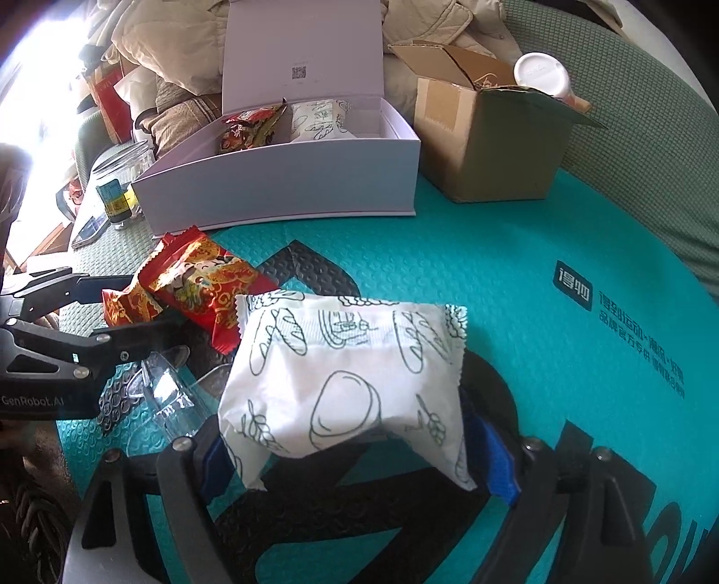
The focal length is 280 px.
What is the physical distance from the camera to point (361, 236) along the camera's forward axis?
7.15 inches

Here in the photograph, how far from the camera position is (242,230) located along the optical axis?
188 mm

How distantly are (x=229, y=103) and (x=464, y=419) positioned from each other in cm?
43.1

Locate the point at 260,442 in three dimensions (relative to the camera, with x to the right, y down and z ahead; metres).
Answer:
(-0.028, 0.039, 0.071)

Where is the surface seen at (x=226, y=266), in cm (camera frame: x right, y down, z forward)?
(-7.1, -2.4, 13.7)

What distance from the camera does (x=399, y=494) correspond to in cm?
9.3

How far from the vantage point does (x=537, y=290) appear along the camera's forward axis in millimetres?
156

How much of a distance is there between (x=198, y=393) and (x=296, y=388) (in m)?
0.075

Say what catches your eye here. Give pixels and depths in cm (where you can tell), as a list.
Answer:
- white printed packet (346, 382): 7.7 cm
- clear plastic clip (166, 395)
- cardboard box (485, 148): 17.4 cm

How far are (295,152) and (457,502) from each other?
0.677ft

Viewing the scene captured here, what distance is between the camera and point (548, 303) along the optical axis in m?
0.150

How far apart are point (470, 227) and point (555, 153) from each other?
148 mm

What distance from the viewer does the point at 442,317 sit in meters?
0.093

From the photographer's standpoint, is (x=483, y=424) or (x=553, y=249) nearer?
(x=483, y=424)

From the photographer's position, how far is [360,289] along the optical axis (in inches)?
6.08

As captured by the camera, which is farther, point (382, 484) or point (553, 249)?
point (553, 249)

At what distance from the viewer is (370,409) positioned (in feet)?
0.235

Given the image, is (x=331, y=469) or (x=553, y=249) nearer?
(x=331, y=469)
